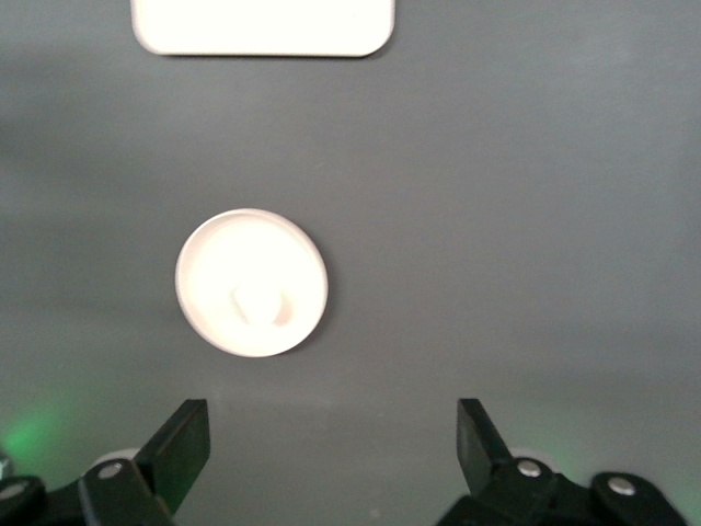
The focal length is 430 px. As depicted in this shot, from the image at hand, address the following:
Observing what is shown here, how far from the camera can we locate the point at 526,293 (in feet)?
1.804

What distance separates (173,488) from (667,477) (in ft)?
2.375

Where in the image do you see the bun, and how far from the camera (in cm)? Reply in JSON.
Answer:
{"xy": [259, 305], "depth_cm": 56.7}

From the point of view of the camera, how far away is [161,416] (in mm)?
633

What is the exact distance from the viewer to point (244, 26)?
19.81 inches

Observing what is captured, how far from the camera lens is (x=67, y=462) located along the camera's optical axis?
2.175ft

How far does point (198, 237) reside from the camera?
1.800 ft

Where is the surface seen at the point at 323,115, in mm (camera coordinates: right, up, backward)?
(-36, 183, -519)

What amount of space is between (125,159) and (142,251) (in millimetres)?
123

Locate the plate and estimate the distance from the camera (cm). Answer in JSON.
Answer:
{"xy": [214, 259], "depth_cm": 56.7}

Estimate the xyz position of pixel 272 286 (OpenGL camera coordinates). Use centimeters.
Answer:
(-10.9, -2.9, -56.8)

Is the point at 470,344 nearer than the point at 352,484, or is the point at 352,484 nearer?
the point at 470,344

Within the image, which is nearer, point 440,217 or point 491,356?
point 440,217

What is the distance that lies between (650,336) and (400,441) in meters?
0.364

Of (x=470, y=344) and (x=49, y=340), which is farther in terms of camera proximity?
(x=49, y=340)

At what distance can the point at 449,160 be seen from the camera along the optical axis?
0.520 m

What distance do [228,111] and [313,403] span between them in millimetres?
412

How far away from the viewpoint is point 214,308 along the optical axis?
0.583 meters

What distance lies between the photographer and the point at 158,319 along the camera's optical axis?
1.965 feet
